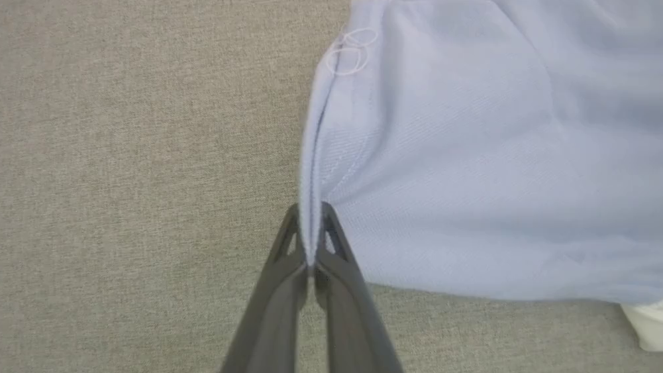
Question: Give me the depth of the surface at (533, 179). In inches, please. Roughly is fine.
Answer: 6

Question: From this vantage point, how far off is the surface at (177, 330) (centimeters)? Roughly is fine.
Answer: 16

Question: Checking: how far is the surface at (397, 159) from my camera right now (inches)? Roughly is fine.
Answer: 5

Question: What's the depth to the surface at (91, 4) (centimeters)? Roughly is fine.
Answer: 19

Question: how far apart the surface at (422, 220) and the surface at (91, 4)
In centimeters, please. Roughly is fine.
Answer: 24

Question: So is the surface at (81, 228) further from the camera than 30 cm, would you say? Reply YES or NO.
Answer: NO.

